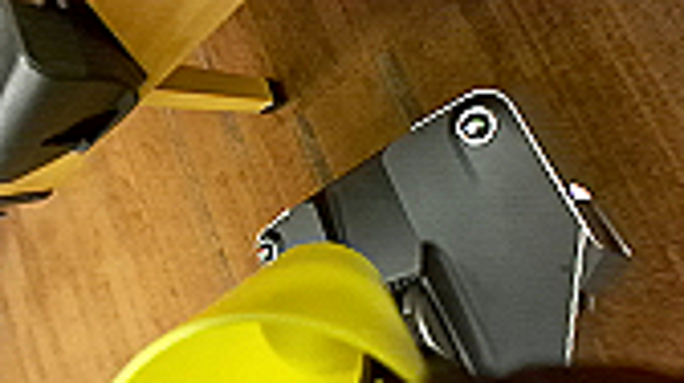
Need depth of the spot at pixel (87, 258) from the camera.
Around 2.19 metres
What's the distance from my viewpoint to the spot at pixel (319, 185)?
Around 1.09 metres
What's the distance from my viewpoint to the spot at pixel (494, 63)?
Around 0.78 metres
